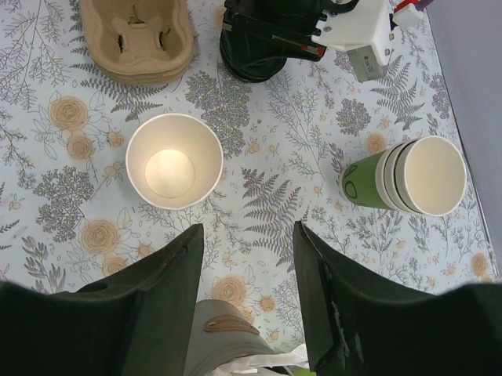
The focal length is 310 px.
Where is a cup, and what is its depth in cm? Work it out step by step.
Position in the image: (431, 171)
Edge pixels: (430, 136), (430, 215)
Apparent span = 215 − 136 = 79 px
Real span ≈ 8.4 cm
Depth = focal length × real span / apparent span = 310 × 8.4 / 79 = 33.0 cm
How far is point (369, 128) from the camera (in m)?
0.482
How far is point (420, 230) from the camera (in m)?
0.502
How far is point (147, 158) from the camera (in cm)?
35.8
